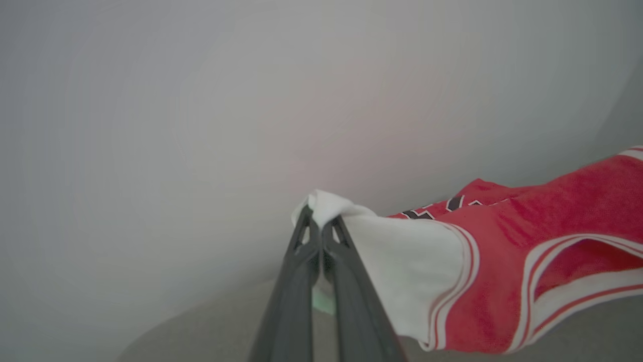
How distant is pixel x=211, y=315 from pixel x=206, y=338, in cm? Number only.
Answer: 3
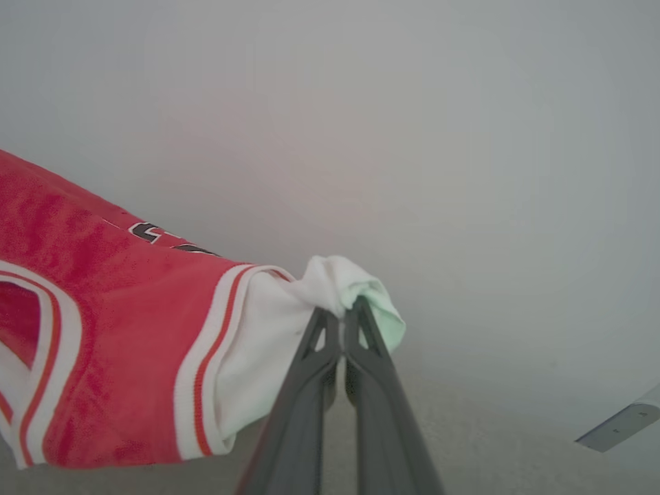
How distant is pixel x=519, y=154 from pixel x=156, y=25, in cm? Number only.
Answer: 32
